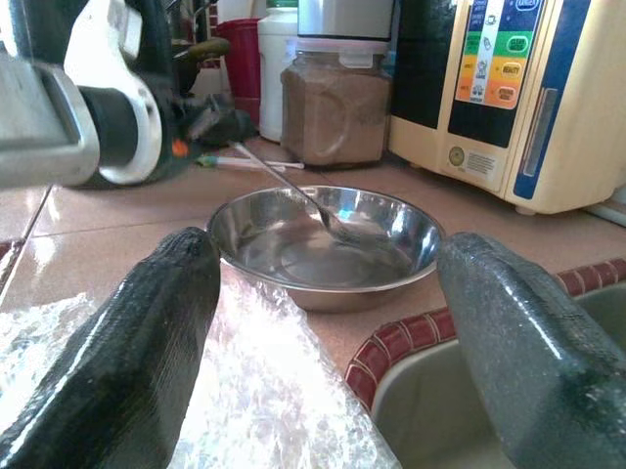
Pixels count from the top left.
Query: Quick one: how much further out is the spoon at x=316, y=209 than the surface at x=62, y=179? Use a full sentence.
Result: Along the optical axis, the spoon at x=316, y=209 lies beyond the surface at x=62, y=179 by 13.0 centimeters.
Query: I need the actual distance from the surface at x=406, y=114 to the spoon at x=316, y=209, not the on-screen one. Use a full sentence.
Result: A straight line from the surface at x=406, y=114 to the spoon at x=316, y=209 would be 19.7 centimeters long.
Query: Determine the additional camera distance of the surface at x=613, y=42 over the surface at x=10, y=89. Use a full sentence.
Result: Along the optical axis, the surface at x=613, y=42 lies beyond the surface at x=10, y=89 by 10.0 centimeters.
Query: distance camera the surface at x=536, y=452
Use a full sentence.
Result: The z-distance from the camera to the surface at x=536, y=452 is 6.4 centimeters.
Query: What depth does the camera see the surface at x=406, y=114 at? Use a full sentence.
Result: From the look of it, the surface at x=406, y=114 is 44.6 centimeters from the camera.
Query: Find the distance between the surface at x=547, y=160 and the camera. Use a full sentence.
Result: The estimated depth of the surface at x=547, y=160 from the camera is 30.8 centimeters.
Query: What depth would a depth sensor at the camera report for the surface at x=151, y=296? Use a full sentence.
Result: The range from the camera to the surface at x=151, y=296 is 6.7 centimeters.
